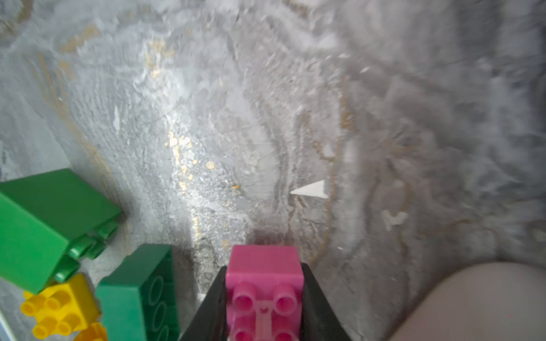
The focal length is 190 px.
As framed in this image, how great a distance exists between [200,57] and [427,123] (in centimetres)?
11.8

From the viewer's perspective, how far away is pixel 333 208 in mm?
107

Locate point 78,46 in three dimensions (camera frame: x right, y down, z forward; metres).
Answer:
(-0.092, -0.057, 0.096)

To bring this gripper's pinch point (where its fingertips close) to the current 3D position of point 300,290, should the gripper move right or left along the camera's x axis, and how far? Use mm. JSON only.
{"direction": "right", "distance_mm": 18}

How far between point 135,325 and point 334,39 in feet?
0.521

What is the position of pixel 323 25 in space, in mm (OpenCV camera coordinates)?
(30, -63, 90)

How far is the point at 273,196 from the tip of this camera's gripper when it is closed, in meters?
0.038

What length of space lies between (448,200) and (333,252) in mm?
67

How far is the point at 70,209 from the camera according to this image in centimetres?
9.4

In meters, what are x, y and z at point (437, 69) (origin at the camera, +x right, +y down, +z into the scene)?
(0.085, -0.044, 0.091)

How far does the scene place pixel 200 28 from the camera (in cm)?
9.2

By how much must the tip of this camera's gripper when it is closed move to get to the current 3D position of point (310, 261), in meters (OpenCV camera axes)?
(0.031, 0.002, 0.020)

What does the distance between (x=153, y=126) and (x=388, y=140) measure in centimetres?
12.3

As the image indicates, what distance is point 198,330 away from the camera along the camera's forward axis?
58 mm

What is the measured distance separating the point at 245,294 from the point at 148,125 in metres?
0.091

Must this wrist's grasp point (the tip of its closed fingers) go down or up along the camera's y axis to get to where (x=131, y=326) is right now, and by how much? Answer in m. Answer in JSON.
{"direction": "down", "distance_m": 0.021}

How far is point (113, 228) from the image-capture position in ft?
0.346

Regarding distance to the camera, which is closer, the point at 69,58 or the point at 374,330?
the point at 69,58

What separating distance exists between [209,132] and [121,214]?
0.235 ft

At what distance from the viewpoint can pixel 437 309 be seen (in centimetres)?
10.2

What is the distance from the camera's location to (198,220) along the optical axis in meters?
0.112

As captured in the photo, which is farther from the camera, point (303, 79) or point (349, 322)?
point (349, 322)

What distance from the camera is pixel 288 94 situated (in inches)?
3.79

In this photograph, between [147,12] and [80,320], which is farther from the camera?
[80,320]

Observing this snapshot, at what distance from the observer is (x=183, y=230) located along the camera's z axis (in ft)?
0.373
